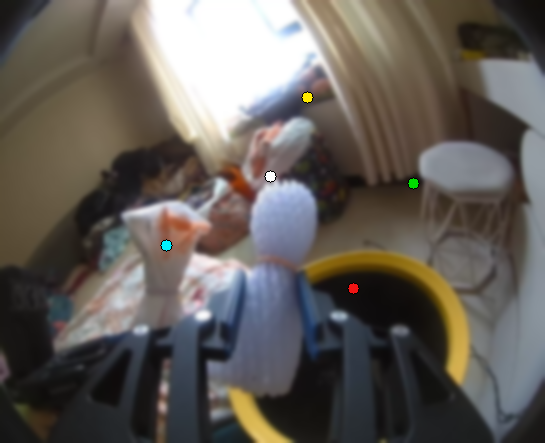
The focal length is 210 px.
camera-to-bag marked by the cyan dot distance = 16.0 cm
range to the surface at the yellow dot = 114.7 cm
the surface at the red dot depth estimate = 27.8 cm
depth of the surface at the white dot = 109.2 cm
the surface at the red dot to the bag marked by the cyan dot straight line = 25.1 cm
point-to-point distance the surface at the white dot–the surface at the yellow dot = 60.8 cm
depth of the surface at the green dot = 106.3 cm
